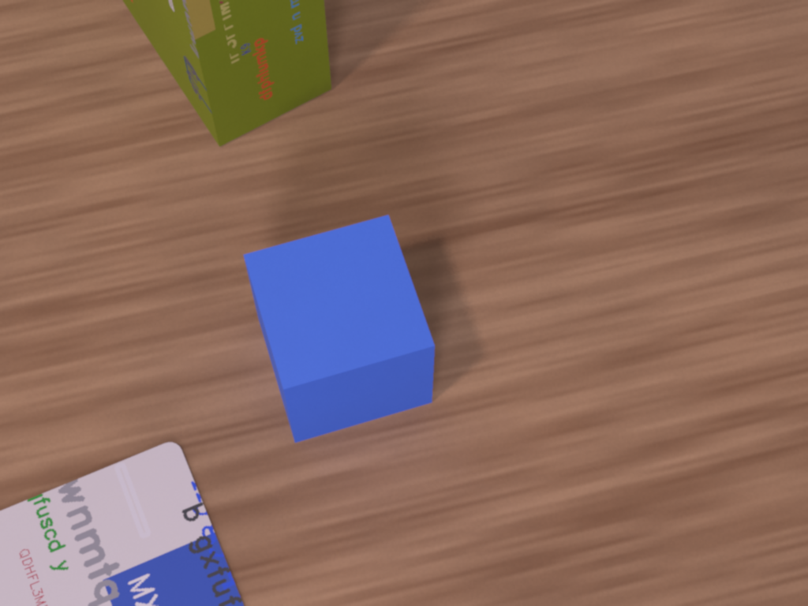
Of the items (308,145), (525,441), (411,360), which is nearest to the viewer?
(411,360)

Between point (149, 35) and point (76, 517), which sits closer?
point (76, 517)

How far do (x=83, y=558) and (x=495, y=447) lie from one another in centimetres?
10.1

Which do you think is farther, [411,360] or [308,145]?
[308,145]

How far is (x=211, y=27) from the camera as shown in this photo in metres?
0.32

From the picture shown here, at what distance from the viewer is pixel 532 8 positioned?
0.38 metres

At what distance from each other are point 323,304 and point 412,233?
0.06m

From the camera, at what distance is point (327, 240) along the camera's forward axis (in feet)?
1.03

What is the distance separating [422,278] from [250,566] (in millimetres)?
85

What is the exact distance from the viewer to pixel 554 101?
37.1cm

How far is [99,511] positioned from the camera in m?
0.32

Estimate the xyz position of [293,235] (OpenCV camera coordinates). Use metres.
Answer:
(-0.029, -0.018, 0.353)

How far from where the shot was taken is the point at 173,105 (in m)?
0.37

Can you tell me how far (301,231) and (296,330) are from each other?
5.6cm

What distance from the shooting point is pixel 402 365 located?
30.6cm

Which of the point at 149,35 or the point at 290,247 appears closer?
the point at 290,247

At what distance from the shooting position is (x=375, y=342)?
0.30 m

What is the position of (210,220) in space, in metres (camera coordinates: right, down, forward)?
(-0.051, -0.022, 0.355)

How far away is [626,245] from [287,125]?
0.10 metres

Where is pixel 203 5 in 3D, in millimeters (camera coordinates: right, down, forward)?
(-46, -69, 312)

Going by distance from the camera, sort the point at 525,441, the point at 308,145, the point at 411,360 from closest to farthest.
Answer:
the point at 411,360, the point at 525,441, the point at 308,145

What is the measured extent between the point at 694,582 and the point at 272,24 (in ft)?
0.55

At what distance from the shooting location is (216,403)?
1.093ft
